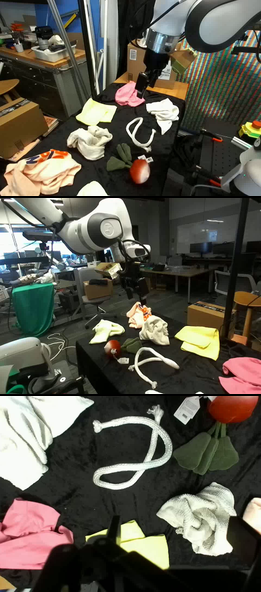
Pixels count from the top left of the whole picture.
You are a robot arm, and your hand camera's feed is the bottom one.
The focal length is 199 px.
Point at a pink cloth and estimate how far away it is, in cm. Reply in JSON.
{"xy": [27, 543], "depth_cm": 52.7}
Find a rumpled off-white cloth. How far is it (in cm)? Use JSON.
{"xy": [202, 518], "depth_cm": 46.1}
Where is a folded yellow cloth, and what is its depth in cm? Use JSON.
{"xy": [152, 551], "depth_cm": 56.6}
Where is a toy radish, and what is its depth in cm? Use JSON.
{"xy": [222, 450], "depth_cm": 41.9}
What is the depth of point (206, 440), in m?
0.400
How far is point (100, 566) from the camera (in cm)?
11.4
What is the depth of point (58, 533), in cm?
55.3
